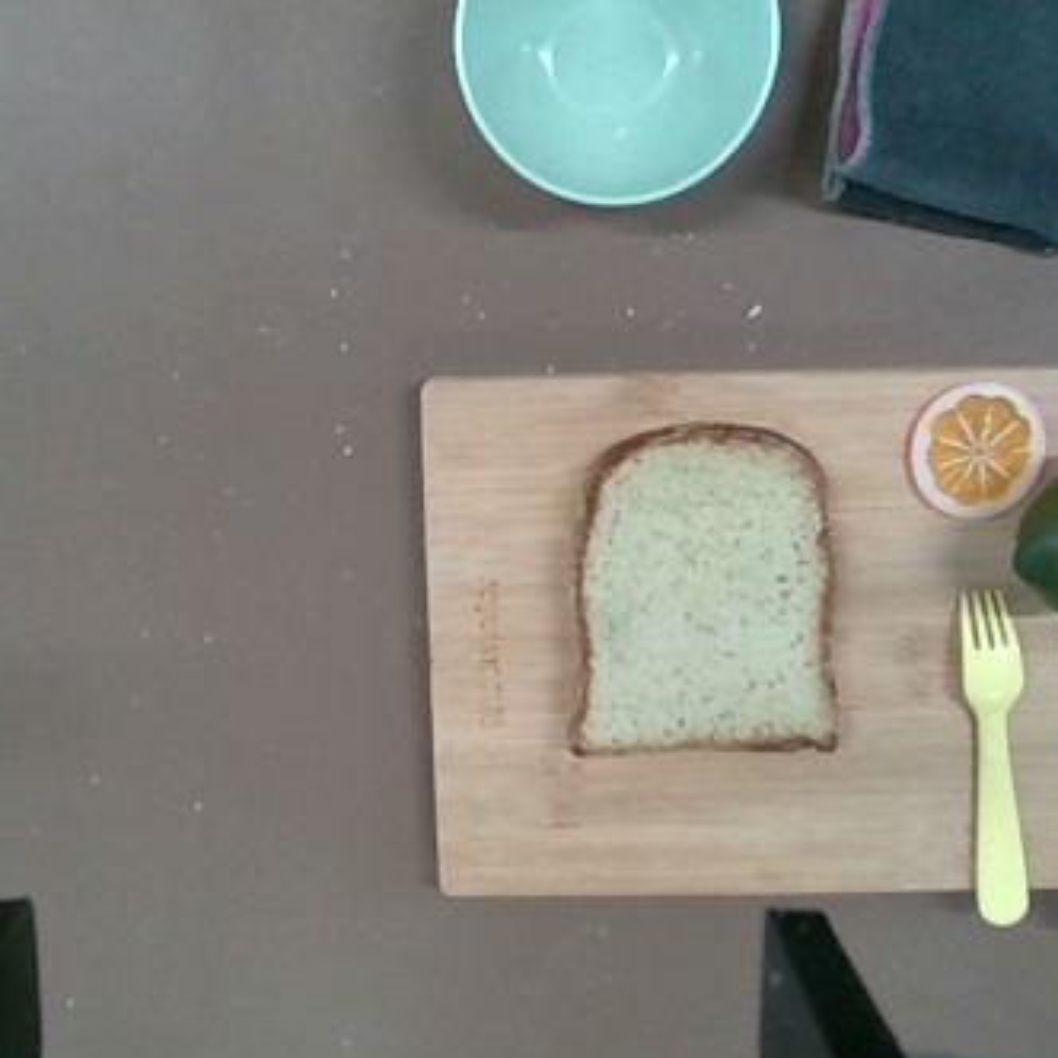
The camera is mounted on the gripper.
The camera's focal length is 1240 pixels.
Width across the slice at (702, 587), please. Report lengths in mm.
106mm
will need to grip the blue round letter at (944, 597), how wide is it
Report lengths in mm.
no blue round letter in view
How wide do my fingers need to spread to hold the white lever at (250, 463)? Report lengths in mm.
white lever not visible
